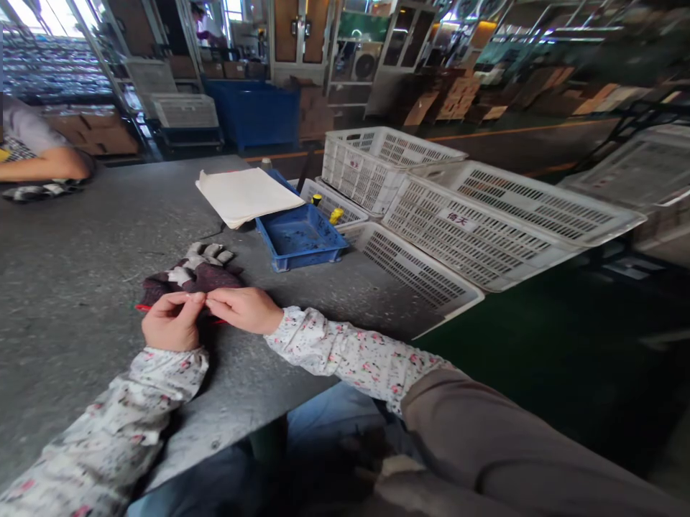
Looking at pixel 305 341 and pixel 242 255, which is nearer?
pixel 305 341

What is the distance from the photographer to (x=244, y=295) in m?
0.268

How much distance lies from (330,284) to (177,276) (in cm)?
26.5

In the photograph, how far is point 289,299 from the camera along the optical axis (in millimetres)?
379

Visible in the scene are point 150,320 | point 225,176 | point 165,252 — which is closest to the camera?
point 150,320

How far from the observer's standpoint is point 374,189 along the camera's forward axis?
1089mm

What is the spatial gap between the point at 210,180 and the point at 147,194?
0.681 feet

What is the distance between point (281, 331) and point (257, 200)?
0.362m

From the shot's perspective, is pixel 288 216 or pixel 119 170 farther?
pixel 119 170

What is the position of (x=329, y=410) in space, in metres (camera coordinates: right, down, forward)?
(-0.030, 0.358, 0.398)

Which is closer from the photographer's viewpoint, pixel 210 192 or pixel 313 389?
pixel 313 389

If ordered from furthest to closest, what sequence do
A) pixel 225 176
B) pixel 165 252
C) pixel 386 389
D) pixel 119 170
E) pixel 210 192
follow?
pixel 119 170 → pixel 225 176 → pixel 210 192 → pixel 165 252 → pixel 386 389

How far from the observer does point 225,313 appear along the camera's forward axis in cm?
25.9

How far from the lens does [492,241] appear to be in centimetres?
82.3

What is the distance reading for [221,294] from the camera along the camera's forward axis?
0.261m

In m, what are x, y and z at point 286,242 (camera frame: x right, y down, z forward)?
(-0.133, -0.047, 0.483)

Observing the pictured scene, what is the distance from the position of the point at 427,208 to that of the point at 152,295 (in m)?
0.932

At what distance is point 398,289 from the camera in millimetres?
456

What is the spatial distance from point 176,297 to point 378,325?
304 millimetres

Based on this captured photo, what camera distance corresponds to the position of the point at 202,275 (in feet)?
1.041

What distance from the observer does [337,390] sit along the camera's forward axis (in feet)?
1.402

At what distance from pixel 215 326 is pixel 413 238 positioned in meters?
0.902

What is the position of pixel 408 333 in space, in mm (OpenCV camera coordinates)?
(95, 159, 387)
